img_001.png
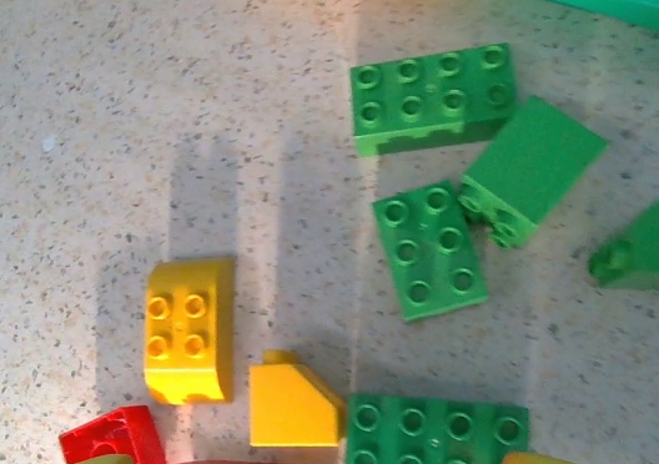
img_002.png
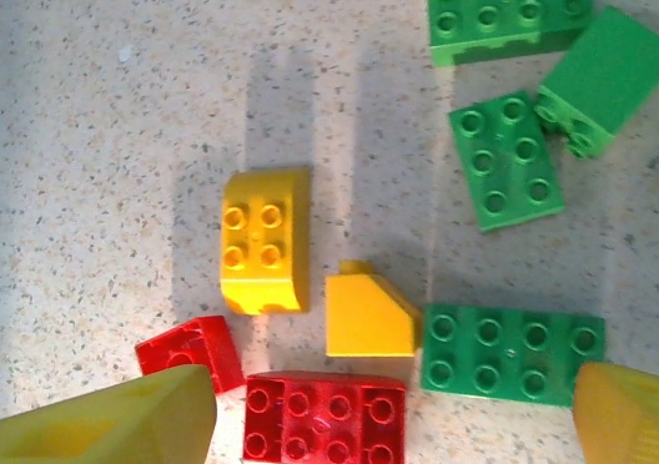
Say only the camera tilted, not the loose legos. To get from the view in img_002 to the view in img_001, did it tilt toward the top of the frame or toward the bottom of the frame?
toward the top of the frame
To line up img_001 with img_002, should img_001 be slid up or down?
up
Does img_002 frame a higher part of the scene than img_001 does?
no
